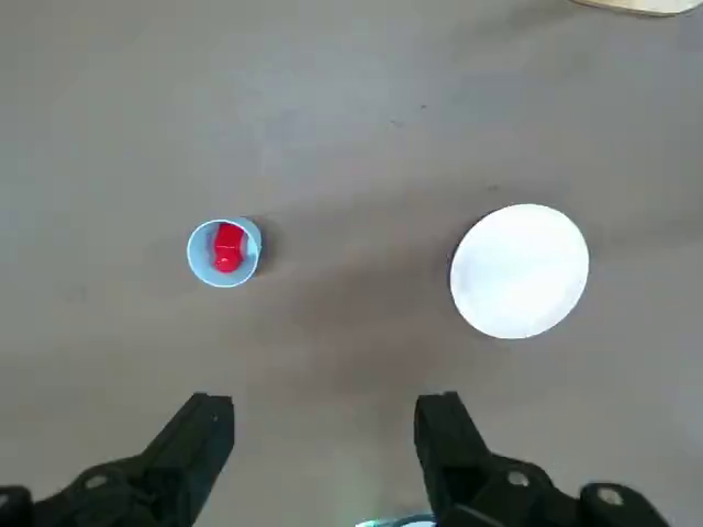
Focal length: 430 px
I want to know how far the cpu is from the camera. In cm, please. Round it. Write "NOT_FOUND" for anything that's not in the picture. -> NOT_FOUND
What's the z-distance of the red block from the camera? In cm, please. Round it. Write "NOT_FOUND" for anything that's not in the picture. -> 50 cm
